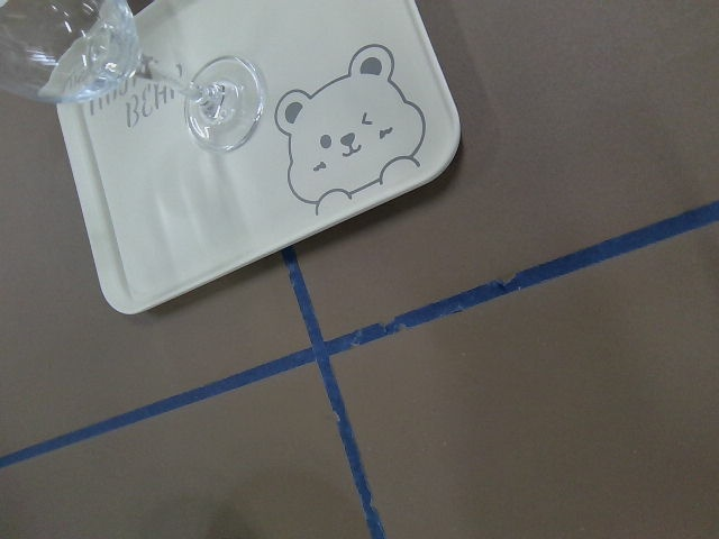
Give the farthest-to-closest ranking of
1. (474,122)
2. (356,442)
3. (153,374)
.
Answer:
(153,374) → (356,442) → (474,122)

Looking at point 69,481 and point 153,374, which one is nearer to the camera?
point 153,374

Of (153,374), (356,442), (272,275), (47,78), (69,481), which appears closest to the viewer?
(47,78)

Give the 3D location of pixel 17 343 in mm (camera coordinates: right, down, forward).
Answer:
(-319, 70, 482)

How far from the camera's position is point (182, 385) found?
40.1 centimetres

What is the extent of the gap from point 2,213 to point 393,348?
41.1cm

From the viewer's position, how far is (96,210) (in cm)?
43.3

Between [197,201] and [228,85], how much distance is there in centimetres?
8.9

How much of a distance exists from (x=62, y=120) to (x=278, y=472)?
34.4cm

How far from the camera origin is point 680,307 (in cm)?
26.9

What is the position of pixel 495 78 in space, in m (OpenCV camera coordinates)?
(0.080, -0.113, 0.309)

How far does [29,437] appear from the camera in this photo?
47.2 cm

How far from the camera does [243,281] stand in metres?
0.380

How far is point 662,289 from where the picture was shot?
272 millimetres

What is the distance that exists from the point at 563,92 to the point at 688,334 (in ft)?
0.480

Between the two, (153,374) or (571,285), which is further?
(153,374)

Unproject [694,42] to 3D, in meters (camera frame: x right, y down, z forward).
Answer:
(0.173, -0.117, 0.268)

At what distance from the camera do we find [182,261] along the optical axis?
40.1 cm

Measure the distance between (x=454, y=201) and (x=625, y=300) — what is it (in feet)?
0.360

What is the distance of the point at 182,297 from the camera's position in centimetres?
40.2

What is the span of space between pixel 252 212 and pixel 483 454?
0.224 metres

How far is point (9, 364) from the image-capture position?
1.596 ft

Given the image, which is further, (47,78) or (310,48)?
(310,48)
